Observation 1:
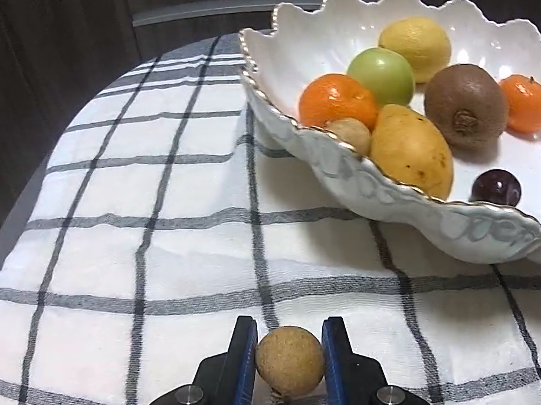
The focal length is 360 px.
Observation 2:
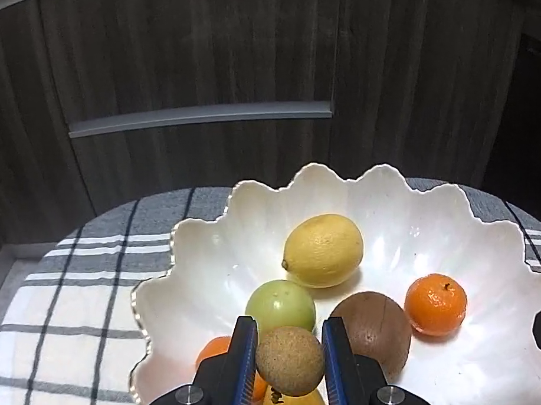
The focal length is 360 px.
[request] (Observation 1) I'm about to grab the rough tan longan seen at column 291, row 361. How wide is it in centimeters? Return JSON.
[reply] {"answer_cm": 2.1}
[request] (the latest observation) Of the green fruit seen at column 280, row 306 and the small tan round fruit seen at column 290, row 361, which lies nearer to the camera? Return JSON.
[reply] {"answer": "small tan round fruit"}
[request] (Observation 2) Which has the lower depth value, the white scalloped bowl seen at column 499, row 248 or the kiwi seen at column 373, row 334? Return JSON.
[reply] {"answer": "kiwi"}
